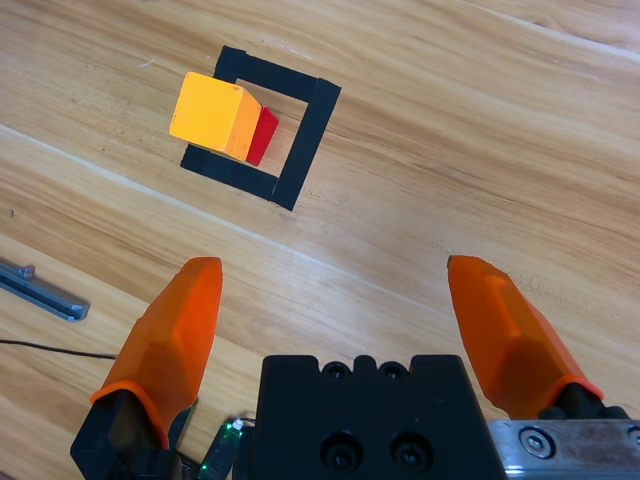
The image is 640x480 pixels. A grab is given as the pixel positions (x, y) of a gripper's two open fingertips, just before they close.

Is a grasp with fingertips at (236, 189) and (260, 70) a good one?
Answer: Yes

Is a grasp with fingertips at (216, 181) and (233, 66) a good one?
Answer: Yes

